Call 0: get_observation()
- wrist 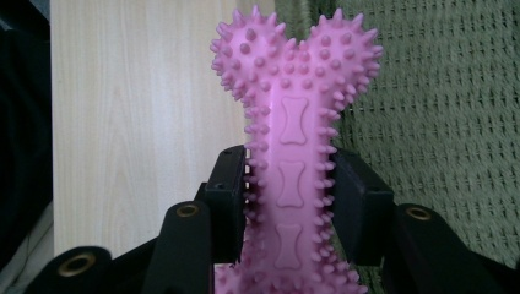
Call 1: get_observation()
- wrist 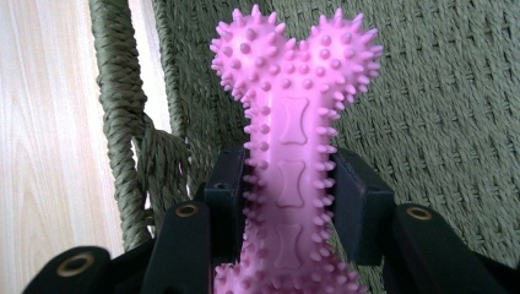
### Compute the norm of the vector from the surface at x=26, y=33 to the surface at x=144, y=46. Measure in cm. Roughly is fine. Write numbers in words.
Twelve centimetres

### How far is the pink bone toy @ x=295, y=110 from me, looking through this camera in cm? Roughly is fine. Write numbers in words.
Seven centimetres

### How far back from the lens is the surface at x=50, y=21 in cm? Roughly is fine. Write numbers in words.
Twenty-three centimetres

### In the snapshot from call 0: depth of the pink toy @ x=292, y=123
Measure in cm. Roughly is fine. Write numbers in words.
Seven centimetres

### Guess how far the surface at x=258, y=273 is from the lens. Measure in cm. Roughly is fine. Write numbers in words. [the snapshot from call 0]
Seven centimetres

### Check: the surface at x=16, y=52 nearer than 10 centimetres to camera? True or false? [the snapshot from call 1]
False

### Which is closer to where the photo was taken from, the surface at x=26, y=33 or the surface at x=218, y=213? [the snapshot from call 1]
The surface at x=218, y=213

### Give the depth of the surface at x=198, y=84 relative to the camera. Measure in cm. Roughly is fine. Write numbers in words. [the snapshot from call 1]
Seventeen centimetres

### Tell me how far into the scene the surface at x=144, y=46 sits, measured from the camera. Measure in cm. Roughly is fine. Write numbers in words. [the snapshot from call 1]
Twenty-two centimetres

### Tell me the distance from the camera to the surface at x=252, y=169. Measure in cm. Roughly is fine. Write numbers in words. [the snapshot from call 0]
Seven centimetres

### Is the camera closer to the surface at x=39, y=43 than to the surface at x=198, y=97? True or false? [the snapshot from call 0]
False

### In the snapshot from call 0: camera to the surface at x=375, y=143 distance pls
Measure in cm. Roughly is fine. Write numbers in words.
Twenty-five centimetres

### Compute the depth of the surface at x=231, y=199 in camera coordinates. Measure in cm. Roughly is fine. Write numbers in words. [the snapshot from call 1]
Seven centimetres

